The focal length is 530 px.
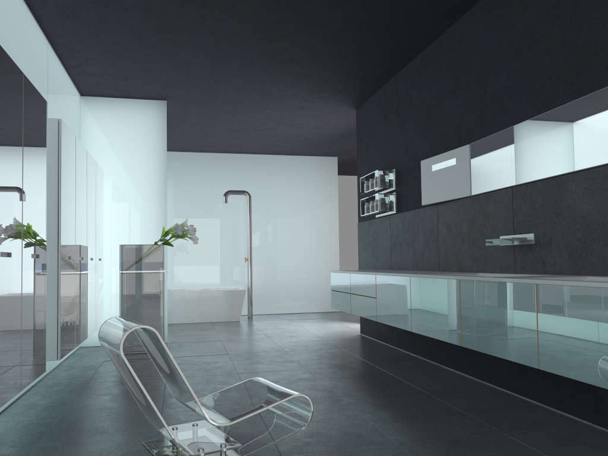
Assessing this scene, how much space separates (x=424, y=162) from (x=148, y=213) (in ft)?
14.1

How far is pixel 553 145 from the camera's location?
416 cm

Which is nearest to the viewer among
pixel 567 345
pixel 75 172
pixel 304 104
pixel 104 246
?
pixel 567 345

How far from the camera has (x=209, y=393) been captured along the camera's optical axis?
492 cm

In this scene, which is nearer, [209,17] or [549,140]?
[549,140]

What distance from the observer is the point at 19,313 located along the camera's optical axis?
3.58 meters

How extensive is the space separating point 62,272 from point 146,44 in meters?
2.91

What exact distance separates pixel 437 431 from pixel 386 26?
4227mm

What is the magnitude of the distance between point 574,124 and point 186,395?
338cm

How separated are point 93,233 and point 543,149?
17.1 ft

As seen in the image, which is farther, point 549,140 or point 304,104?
point 304,104

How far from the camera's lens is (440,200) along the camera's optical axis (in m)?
5.87

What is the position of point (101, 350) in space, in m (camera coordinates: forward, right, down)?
(7.54, -2.90, 1.58)

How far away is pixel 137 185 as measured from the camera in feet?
26.5

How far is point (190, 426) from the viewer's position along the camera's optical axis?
3664 mm

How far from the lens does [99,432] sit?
382cm

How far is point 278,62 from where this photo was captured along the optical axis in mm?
6780

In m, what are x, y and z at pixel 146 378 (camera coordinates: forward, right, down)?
(5.62, -1.68, 1.49)

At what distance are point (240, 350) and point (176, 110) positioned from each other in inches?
165

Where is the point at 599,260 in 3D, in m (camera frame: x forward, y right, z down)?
(3.73, 2.10, 0.15)

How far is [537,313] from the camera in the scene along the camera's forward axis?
10.8ft

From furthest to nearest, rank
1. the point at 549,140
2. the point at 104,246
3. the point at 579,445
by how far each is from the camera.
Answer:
the point at 104,246 → the point at 549,140 → the point at 579,445
